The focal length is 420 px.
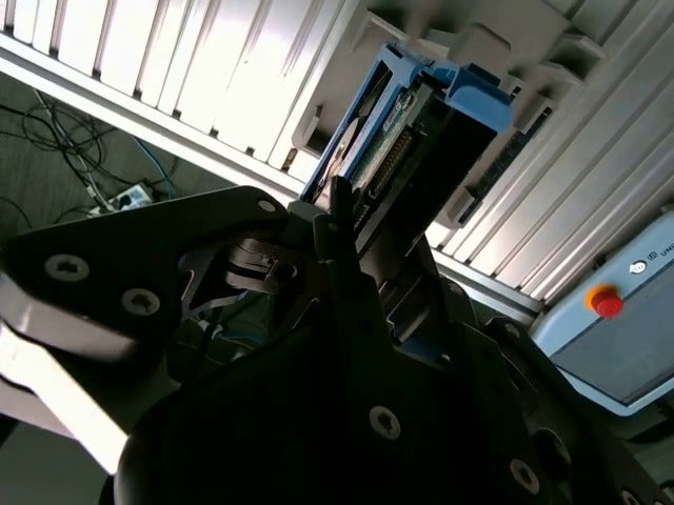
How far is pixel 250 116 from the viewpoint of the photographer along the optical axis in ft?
1.362

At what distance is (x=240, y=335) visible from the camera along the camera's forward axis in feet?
5.021

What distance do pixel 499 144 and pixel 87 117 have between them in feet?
4.168

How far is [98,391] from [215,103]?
1.284 feet

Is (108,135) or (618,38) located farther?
(108,135)

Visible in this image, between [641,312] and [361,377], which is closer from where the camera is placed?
[361,377]

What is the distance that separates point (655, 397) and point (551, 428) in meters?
0.627

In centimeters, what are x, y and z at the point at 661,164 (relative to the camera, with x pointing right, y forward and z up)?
(34.3, 43.3, 9.0)

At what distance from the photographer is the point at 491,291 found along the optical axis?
0.521 m

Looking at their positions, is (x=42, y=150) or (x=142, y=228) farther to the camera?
(x=42, y=150)

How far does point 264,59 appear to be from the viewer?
38.8 cm

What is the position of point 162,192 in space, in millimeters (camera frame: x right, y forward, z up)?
(-571, 1372, 193)

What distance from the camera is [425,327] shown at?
116 millimetres

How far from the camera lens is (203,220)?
3.76 inches

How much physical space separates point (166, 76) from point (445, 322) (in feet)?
1.289

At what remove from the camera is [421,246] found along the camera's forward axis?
137mm

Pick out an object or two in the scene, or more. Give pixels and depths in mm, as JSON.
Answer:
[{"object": "red button", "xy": [608, 301], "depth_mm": 459}, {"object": "disk", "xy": [405, 130], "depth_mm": 128}]

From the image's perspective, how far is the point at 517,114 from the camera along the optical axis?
1.307 feet
